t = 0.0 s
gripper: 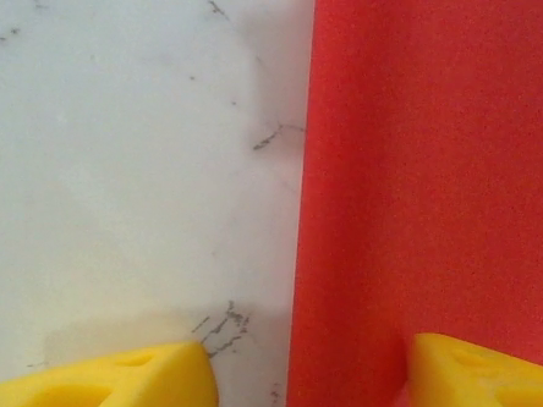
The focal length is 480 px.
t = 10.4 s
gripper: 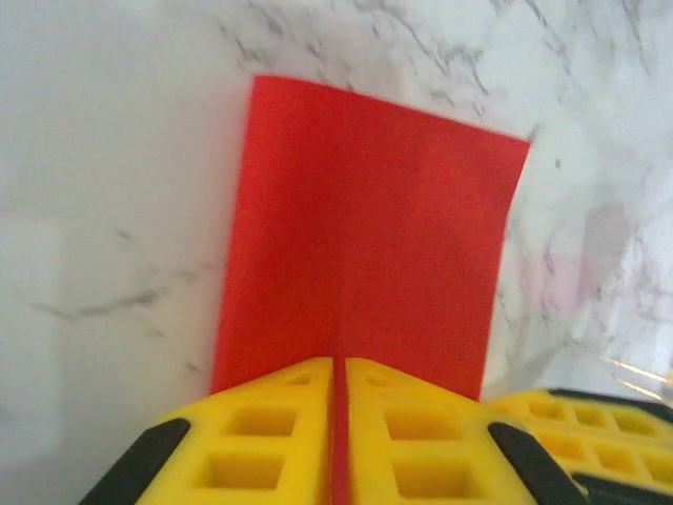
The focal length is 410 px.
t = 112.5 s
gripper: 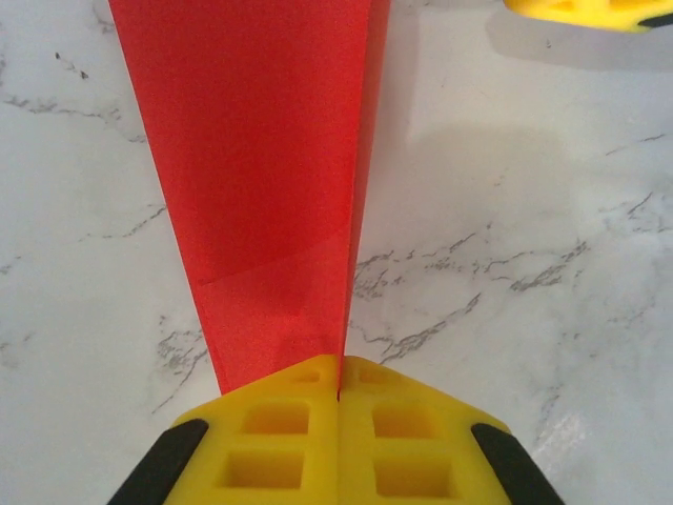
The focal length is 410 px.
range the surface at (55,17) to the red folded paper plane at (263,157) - 3.2 inches.
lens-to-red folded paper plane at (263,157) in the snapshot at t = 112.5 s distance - 4.6 inches.
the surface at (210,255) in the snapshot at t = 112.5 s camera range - 4.4 inches.
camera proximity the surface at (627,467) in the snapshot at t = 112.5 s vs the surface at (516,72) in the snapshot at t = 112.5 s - The surface at (627,467) in the snapshot at t = 112.5 s.
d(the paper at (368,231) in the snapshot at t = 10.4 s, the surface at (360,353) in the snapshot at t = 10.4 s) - 1.2 inches.
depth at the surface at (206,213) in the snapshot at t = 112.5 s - 4.5 inches.
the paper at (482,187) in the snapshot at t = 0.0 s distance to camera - 3.6 inches.
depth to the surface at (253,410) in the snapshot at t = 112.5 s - 2.7 inches.
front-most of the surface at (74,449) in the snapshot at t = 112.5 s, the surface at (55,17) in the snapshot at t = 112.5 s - The surface at (74,449) in the snapshot at t = 112.5 s.
